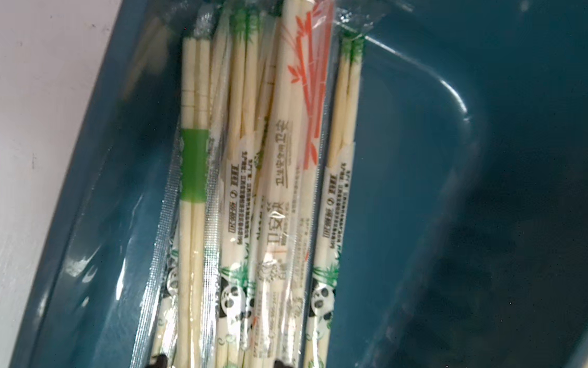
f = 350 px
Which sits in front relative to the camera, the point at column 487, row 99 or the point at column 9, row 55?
The point at column 9, row 55

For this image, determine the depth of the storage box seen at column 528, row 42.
13.2 centimeters

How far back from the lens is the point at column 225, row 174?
14.1 centimeters

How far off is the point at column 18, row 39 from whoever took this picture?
11.4 centimeters

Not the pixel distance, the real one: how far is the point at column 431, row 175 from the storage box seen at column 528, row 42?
6.1 centimeters

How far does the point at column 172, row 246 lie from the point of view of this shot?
14.7 centimeters

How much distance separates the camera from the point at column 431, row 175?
17.8 centimeters

